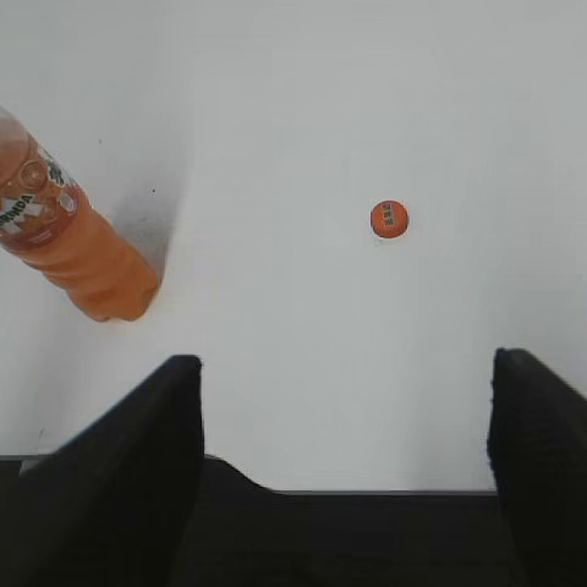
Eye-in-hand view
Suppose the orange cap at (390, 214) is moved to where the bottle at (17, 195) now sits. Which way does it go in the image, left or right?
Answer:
left
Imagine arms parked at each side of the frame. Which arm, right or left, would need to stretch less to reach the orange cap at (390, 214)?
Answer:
right
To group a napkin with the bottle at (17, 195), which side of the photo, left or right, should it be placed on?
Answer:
left
